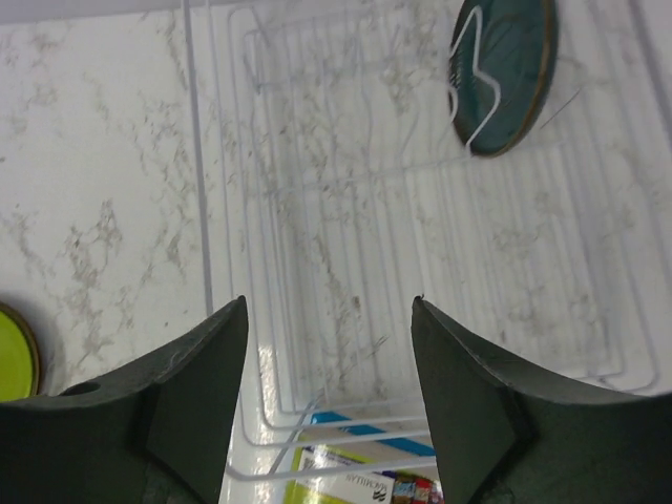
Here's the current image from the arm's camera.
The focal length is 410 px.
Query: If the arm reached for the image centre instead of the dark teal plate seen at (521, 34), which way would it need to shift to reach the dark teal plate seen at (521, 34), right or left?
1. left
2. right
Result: 2. right
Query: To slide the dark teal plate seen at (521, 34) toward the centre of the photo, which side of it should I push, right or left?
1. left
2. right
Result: 2. right
